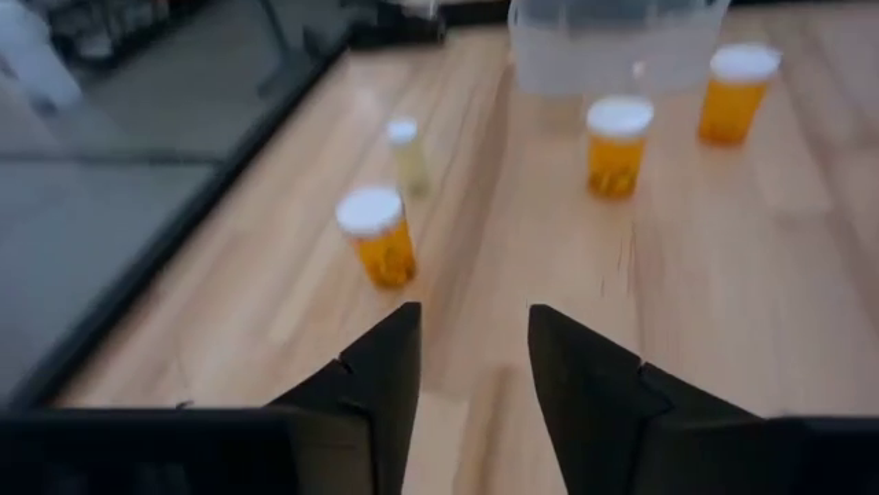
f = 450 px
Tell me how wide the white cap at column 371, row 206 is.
45 mm
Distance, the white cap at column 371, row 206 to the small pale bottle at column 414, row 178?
106 mm
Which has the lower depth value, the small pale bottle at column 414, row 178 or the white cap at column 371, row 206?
The white cap
